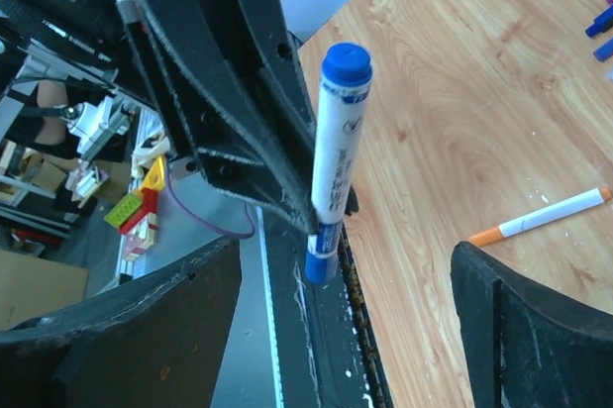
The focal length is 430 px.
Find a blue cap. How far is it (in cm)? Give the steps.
Pixel: (347, 63)
Edge pixels: (322, 64), (370, 64)
Span in pixels = 370 - 322 = 48 px
Physical span ≈ 1.4 cm
Distance = focal length · physical span / span in pixels = 430 · 1.4 / 48 = 12.5 cm
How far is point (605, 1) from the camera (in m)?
0.411
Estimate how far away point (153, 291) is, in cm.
9.3
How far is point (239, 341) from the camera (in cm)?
56.5
